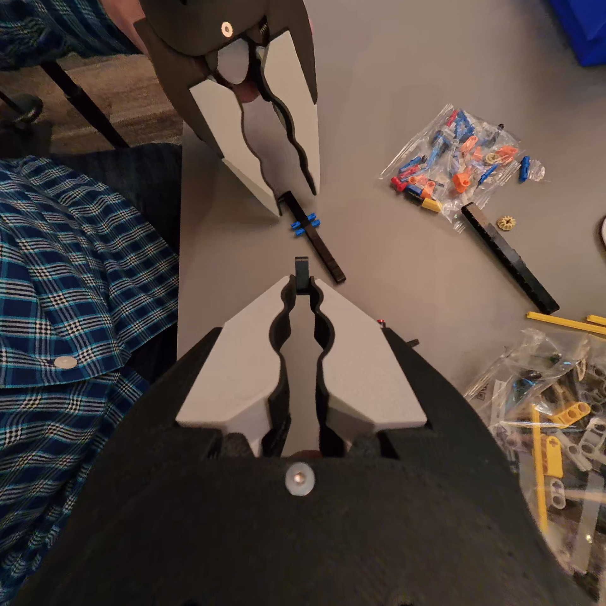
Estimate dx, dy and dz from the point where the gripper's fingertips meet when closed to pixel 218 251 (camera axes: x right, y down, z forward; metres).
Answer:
(-0.078, -0.033, 0.081)

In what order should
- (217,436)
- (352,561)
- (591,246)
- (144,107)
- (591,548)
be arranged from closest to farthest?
1. (352,561)
2. (217,436)
3. (591,548)
4. (591,246)
5. (144,107)

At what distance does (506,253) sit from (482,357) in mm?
83

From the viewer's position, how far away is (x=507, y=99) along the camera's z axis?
9.74 inches

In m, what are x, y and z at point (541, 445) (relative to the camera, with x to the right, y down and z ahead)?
(0.151, 0.091, 0.161)

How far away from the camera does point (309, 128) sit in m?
0.187

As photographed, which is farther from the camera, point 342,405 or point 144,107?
point 144,107

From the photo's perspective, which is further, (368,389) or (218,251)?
(218,251)

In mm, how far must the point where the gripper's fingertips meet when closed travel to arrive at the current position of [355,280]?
74

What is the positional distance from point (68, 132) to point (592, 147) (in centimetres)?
201.5

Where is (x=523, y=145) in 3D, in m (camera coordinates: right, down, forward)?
(0.201, -0.143, 0.231)

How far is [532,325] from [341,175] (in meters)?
0.200

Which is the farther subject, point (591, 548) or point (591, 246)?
point (591, 246)

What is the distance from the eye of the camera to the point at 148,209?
266 millimetres

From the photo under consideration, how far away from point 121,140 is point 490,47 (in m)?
0.707

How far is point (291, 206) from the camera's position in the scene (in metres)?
0.232

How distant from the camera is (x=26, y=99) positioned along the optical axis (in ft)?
4.421

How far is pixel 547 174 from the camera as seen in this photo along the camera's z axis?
0.221 metres

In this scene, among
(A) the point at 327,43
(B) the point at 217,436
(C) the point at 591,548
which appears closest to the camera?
(B) the point at 217,436

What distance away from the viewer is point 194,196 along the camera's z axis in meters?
0.254

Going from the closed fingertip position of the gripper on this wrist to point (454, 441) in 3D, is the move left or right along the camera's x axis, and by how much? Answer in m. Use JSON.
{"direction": "right", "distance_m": 0.035}

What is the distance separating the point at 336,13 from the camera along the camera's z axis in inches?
12.29

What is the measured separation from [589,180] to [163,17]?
1.078 feet

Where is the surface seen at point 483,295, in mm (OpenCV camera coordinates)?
(140, -6, 197)

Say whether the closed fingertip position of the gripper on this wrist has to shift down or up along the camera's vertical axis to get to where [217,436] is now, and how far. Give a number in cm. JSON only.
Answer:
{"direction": "down", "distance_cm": 4.7}

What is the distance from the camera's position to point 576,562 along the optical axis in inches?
5.67

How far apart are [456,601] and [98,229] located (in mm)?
328
